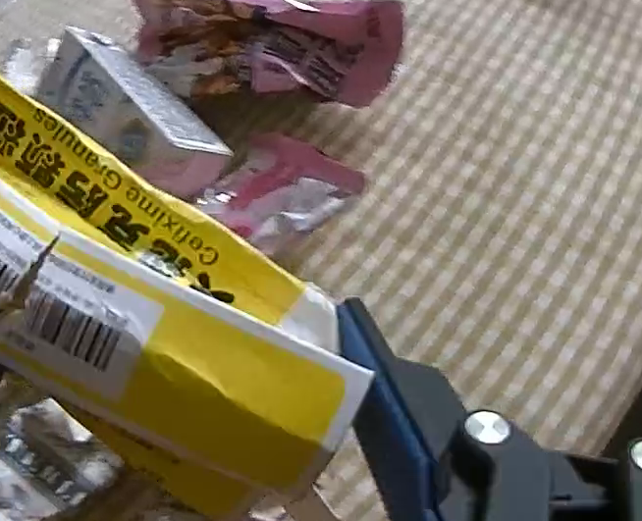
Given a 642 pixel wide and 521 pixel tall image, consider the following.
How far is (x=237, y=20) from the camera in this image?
28.1 centimetres

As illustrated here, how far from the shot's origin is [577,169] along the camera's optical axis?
0.253 m

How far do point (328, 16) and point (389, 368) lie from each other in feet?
0.676

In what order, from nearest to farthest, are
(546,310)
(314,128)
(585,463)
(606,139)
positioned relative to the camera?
(585,463), (546,310), (606,139), (314,128)

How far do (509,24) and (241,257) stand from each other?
24.5 cm

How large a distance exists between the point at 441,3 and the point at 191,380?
0.929 ft

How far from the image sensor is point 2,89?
0.349ft

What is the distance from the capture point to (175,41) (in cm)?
30.9

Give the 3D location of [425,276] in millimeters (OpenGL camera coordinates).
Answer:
(44, -7, -250)

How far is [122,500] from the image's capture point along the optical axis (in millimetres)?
230

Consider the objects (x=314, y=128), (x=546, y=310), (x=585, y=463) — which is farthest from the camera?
(x=314, y=128)

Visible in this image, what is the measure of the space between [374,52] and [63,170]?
0.661 feet

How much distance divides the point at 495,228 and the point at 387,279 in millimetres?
51

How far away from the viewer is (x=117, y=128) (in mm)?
253

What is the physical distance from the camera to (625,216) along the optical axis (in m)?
0.239

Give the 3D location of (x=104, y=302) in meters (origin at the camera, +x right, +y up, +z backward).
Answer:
(-0.035, -0.007, -0.093)

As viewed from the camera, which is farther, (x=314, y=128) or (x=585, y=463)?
(x=314, y=128)

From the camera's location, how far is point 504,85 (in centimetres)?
27.8

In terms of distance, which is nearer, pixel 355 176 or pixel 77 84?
pixel 355 176

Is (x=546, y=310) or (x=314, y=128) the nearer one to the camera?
(x=546, y=310)

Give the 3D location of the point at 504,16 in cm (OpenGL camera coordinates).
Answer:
(10.5, 12.4, -29.8)

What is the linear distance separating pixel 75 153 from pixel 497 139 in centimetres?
20.8

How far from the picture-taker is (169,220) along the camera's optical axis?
0.112 m
